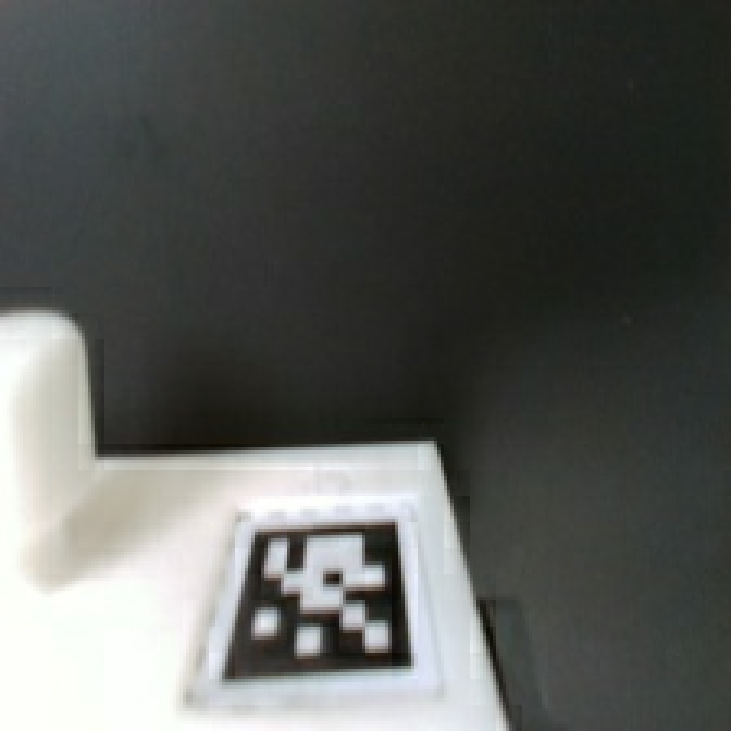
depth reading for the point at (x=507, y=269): 10 cm.
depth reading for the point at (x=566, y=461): 11 cm.
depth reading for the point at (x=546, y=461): 11 cm.
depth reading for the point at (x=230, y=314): 10 cm.
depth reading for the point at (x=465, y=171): 10 cm.
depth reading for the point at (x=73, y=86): 9 cm.
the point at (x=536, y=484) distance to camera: 11 cm.
